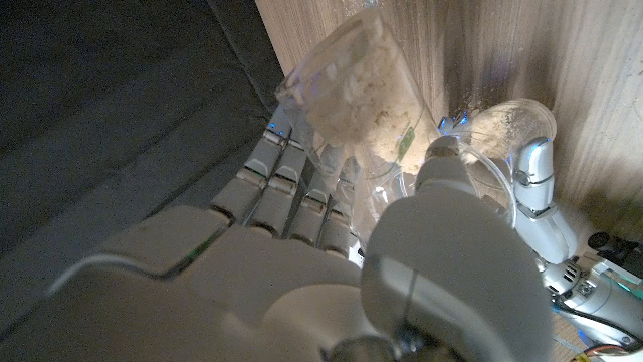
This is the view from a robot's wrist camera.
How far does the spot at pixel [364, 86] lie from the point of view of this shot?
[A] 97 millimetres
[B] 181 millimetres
A
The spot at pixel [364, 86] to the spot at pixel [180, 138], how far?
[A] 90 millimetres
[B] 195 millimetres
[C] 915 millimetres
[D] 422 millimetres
D
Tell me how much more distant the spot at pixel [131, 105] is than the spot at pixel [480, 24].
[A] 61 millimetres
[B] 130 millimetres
B
